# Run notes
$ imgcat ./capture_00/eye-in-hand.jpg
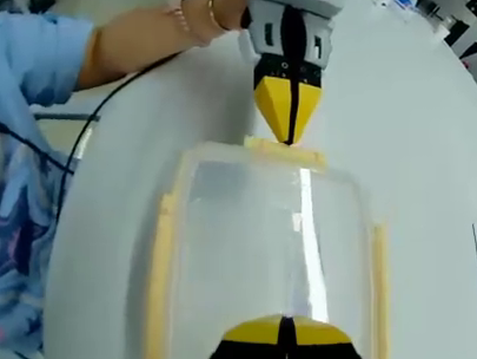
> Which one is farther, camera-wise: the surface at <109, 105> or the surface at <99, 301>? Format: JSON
{"result": "surface at <109, 105>"}
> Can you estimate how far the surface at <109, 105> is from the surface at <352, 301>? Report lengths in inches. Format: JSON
{"result_in": 13.4}
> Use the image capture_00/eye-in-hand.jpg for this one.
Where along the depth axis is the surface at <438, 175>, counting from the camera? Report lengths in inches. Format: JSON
{"result_in": 12.1}
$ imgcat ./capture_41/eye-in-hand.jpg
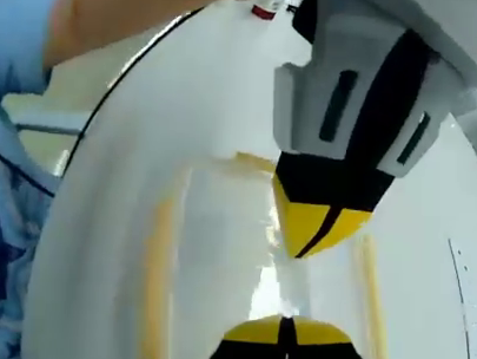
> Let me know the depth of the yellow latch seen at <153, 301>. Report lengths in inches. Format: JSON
{"result_in": 6.8}
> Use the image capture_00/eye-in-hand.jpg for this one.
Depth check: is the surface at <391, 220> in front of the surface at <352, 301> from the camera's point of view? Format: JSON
{"result": false}
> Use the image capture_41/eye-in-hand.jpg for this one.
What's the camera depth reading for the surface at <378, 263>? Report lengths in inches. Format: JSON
{"result_in": 9.7}
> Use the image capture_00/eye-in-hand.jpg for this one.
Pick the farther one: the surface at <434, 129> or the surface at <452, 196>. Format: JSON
{"result": "surface at <434, 129>"}
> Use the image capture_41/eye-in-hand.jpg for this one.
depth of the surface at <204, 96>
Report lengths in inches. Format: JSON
{"result_in": 12.9}
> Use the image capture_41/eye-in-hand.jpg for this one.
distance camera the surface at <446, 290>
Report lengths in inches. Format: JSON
{"result_in": 9.8}
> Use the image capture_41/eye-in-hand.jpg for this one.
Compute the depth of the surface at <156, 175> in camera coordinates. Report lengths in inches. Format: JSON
{"result_in": 9.4}
